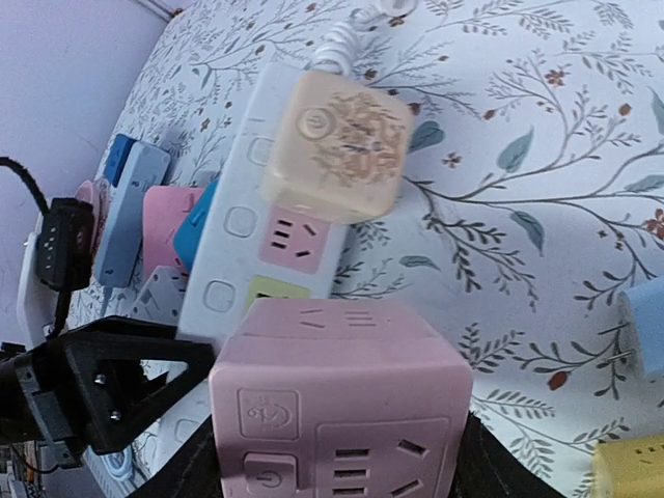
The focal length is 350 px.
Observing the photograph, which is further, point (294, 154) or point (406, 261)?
point (406, 261)

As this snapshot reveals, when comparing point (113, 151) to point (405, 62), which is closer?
point (405, 62)

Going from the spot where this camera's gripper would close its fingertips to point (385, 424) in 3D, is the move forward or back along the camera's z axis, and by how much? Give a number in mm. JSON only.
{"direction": "back", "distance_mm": 23}

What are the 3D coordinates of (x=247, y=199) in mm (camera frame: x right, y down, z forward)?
(-47, -26, 187)

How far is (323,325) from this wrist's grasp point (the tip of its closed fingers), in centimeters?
3.1

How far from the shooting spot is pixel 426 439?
0.071m

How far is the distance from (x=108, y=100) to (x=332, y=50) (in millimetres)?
662

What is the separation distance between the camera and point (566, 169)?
15.7cm

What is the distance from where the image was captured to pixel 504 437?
14.4 centimetres

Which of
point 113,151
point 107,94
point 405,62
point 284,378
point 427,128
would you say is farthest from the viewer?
point 107,94

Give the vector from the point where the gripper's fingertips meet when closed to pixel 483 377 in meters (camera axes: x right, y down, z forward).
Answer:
(0.073, 0.012, 0.065)

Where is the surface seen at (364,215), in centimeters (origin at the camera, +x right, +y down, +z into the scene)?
(1.3, -1.4, 15.3)

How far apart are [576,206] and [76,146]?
81.8 centimetres

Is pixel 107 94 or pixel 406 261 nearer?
pixel 406 261

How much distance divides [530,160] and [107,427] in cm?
26.6

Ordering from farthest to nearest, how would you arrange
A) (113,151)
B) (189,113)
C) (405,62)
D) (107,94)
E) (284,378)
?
(107,94)
(189,113)
(113,151)
(405,62)
(284,378)

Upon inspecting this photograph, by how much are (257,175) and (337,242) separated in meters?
0.058

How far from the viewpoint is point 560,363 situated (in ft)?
0.456

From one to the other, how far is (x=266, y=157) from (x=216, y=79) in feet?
0.893

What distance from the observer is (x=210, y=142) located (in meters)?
0.348

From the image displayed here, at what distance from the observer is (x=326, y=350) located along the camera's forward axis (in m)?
0.079

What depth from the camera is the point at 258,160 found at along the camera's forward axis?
19.0 centimetres

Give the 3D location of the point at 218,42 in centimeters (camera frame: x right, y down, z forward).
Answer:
(-16.3, -28.8, 42.2)

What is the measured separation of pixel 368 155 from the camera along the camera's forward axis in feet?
0.474

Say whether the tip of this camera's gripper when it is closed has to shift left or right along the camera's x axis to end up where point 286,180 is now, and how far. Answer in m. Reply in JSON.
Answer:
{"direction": "left", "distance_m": 0.020}

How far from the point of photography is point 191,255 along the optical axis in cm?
23.5

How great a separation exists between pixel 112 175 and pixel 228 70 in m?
0.186
